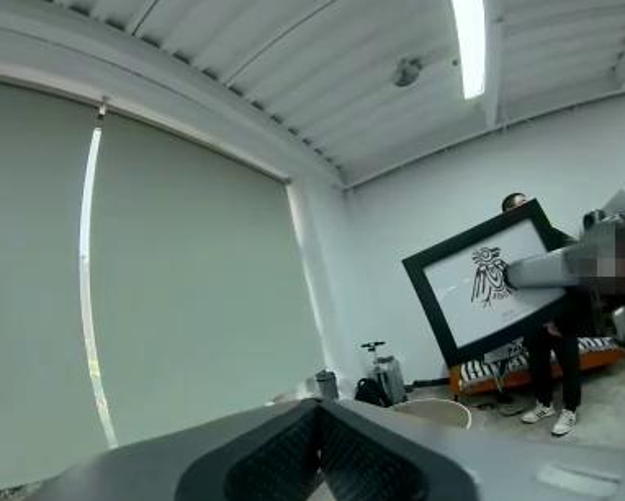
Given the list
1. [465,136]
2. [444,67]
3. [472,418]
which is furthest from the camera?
[465,136]

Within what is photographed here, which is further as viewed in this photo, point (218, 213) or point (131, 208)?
point (218, 213)

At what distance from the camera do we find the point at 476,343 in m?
0.197

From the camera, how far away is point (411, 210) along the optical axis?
2.933m

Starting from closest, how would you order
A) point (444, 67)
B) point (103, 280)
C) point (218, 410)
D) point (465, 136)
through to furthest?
point (103, 280)
point (218, 410)
point (444, 67)
point (465, 136)

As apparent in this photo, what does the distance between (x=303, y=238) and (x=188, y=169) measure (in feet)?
3.986

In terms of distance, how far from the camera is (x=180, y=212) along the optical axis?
143.0cm

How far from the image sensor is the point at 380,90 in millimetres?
2061

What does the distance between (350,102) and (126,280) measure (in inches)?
88.94

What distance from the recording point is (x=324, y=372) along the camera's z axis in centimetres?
199.9

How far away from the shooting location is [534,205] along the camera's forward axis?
0.649ft

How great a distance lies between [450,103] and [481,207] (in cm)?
119.0

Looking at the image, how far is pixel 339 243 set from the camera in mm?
2710

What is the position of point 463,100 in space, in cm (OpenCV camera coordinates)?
(158.1, -164.9, 223.3)

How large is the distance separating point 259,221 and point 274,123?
36.42 inches

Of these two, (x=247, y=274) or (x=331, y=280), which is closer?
(x=247, y=274)

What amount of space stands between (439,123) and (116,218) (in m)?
3.164

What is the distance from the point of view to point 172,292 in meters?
1.221

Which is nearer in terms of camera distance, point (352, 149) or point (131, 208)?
point (131, 208)

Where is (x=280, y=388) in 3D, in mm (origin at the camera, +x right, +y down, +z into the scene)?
(-233, 971, 1571)

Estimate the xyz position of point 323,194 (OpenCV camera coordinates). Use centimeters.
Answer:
(11.8, -64.3, 280.1)

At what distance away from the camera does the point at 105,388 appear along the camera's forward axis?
2.539 ft

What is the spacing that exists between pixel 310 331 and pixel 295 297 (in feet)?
1.101
